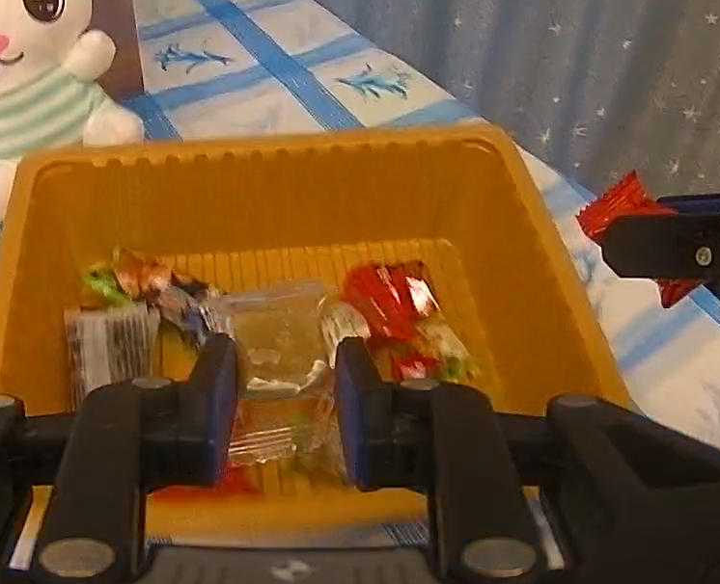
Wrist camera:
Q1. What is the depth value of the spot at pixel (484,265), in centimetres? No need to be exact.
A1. From the lens, the spot at pixel (484,265) is about 40 centimetres away.

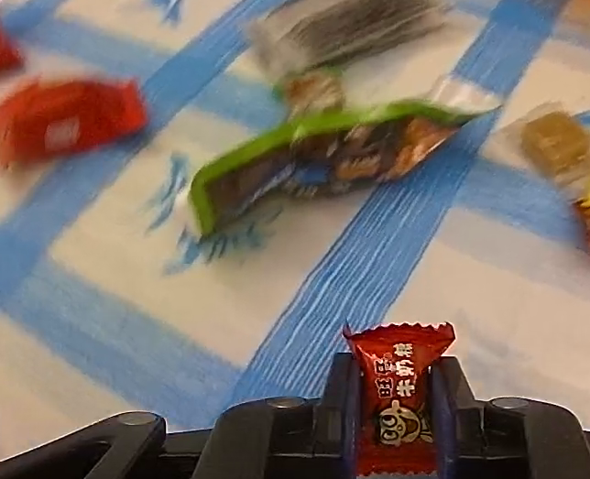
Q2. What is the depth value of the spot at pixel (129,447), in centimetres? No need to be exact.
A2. From the lens, the spot at pixel (129,447) is about 8 centimetres away.

